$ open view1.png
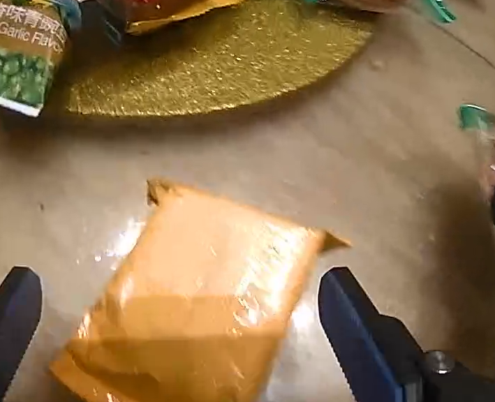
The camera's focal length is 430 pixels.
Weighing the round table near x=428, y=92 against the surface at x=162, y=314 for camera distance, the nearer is the surface at x=162, y=314.
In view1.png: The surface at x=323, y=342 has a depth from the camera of 16.7 cm.
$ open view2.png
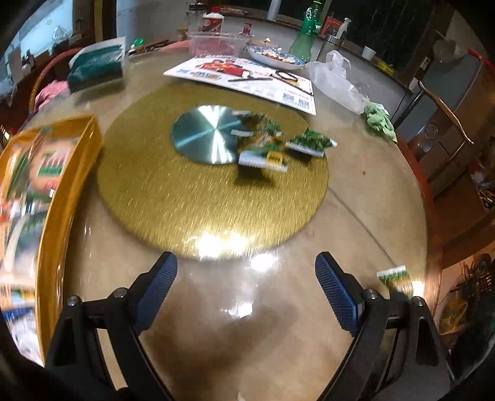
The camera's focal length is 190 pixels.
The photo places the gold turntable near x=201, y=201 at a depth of 18.6 cm.
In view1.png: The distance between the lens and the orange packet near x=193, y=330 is 11.4 cm.
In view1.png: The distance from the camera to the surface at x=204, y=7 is 18.1 cm.
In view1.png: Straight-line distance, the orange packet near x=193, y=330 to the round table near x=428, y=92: 20.4 cm.
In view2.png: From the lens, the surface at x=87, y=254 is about 14.7 cm away.
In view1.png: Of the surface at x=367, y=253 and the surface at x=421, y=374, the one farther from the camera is the surface at x=367, y=253.
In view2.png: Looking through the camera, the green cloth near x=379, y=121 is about 35.8 cm away.
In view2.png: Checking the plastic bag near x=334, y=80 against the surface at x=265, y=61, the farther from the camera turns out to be the surface at x=265, y=61.
